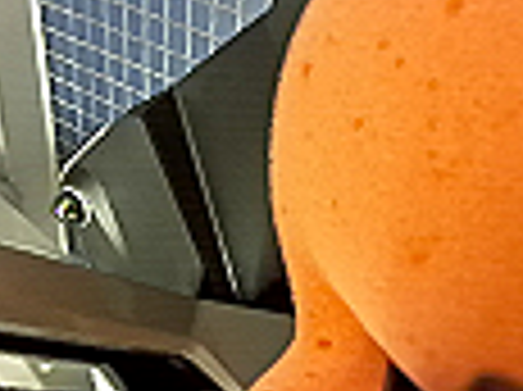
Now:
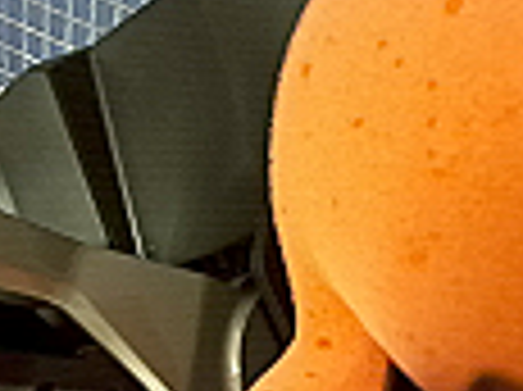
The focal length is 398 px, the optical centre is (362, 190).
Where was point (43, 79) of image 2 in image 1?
[138, 124]
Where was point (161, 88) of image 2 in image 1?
[241, 125]
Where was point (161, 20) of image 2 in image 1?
[237, 61]
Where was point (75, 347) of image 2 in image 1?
[203, 388]
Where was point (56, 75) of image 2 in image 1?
[150, 118]
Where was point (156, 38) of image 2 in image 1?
[234, 78]
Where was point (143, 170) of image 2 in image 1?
[229, 200]
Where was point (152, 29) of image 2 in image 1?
[229, 70]
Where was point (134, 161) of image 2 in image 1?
[220, 191]
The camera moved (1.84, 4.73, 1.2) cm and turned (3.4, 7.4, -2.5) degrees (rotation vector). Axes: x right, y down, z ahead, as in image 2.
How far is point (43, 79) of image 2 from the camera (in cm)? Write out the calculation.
In image 1: (138, 124)
Lens distortion: small
Corrected for the turn = (138, 124) rotated by (-3.4, -7.4, 2.5) degrees = (70, 132)
Shift in y = 132 - 79 = 53 px
Pixels from centre = 132 - 190 = -58 px
Depth = (focal length * move down - pixels from centre * move ahead) / shift = (398 * 4.73 - (-58) * 1.2) / 53 = (1882.54 - (-69.6)) / 53 = 1952.14 / 53 = 36.8 cm
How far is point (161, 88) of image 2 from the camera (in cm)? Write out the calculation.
In image 1: (241, 125)
Lens distortion: small
Corrected for the turn = (241, 125) rotated by (-3.4, -7.4, 2.5) degrees = (186, 140)
Shift in y = 140 - 88 = 52 px
Pixels from centre = 140 - 190 = -50 px
Depth = (focal length * move down - pixels from centre * move ahead) / shift = (398 * 4.73 - (-50) * 1.2) / 52 = (1882.54 - (-60)) / 52 = 1942.54 / 52 = 37.4 cm
